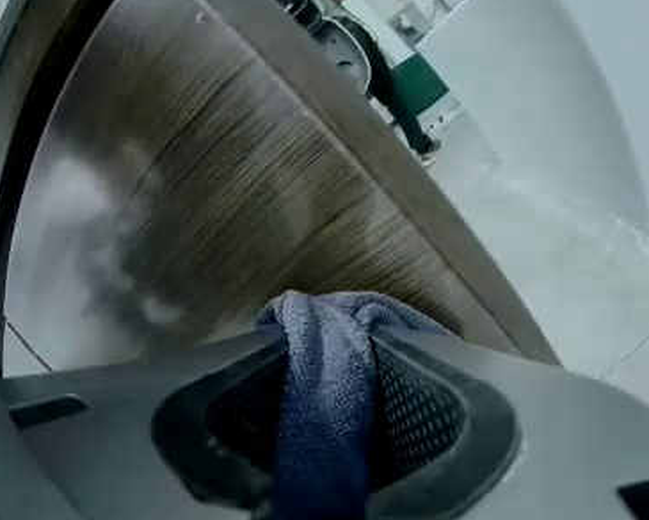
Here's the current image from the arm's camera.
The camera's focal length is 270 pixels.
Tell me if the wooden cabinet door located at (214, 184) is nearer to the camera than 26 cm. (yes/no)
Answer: Yes.
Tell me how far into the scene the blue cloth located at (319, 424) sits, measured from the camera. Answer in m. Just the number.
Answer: 0.093
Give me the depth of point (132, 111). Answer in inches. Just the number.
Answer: 3.9
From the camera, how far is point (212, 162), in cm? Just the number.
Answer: 10.9
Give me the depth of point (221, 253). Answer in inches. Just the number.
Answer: 5.1
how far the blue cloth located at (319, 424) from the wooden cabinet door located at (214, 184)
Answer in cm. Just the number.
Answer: 10.5
